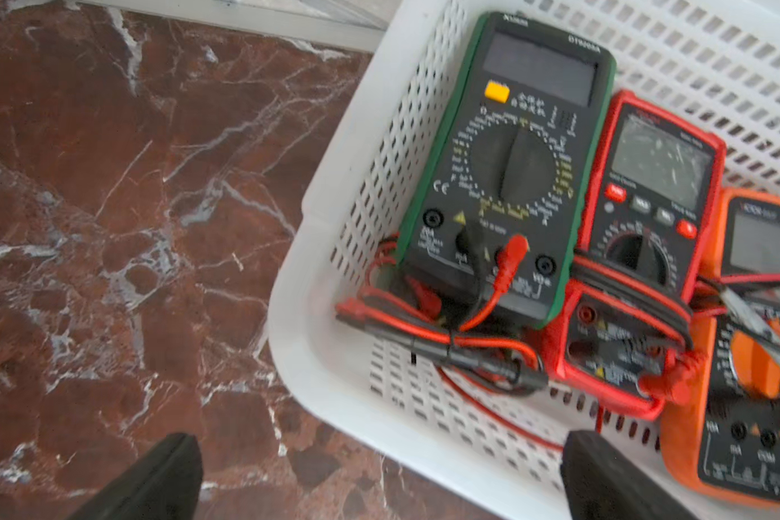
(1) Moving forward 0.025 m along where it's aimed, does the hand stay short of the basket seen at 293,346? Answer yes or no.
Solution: yes
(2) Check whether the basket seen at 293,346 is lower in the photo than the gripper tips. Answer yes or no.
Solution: no
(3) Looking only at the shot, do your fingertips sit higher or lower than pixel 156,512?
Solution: higher
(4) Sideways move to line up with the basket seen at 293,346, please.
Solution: left: 0.033 m
